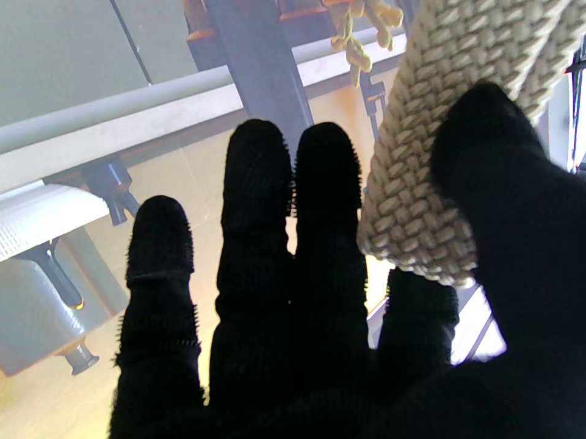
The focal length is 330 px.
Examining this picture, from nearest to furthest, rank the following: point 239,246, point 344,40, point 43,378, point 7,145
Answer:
point 239,246, point 7,145, point 43,378, point 344,40

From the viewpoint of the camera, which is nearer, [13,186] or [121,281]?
[13,186]

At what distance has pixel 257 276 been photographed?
9.3cm

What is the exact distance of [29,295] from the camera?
0.932 ft

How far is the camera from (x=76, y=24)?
11.15 inches

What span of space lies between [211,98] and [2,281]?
241mm

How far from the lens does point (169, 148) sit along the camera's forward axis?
33.2 cm

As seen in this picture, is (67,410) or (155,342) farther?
(67,410)

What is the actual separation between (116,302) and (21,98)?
0.615ft

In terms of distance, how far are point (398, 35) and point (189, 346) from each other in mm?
537

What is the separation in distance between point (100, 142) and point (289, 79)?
21.6 centimetres

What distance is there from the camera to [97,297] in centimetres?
31.3

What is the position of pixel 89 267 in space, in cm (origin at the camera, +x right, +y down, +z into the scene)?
(-18.2, 4.3, 30.6)

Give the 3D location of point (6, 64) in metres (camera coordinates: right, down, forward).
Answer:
(-0.219, -0.119, 0.262)

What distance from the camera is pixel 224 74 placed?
1.161 feet

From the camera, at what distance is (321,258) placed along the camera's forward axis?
98 millimetres

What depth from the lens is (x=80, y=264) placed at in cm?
30.2

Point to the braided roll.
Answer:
[424,171]
